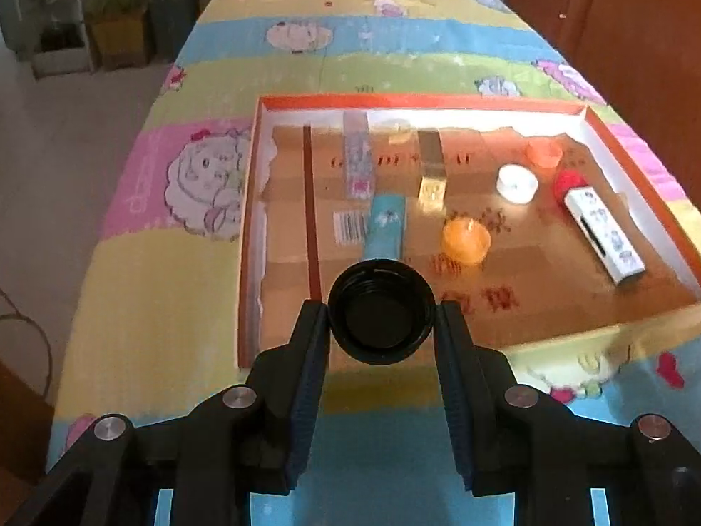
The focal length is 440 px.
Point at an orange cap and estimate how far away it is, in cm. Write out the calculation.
Position in the image: (465, 240)
Endpoints: (442, 229), (487, 251)
Size in the image = sqrt((487 - 442)^2 + (251 - 229)^2) = 50 px
Actual size: about 3.1 cm
Depth = focal length * actual size / size in the image = 440 * 3.1 / 50 = 27.3 cm
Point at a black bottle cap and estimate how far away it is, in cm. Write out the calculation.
Position in the image: (382, 314)
Endpoints: (338, 276), (421, 345)
Size in the image = sqrt((421 - 338)^2 + (345 - 276)^2) = 108 px
Actual size: about 3.1 cm
Depth = focal length * actual size / size in the image = 440 * 3.1 / 108 = 12.6 cm
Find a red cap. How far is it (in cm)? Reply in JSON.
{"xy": [568, 180], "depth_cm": 32.1}
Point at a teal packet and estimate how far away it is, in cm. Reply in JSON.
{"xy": [384, 227], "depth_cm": 26.6}
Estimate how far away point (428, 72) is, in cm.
45.9
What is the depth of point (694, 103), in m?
0.516
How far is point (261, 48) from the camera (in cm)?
48.1
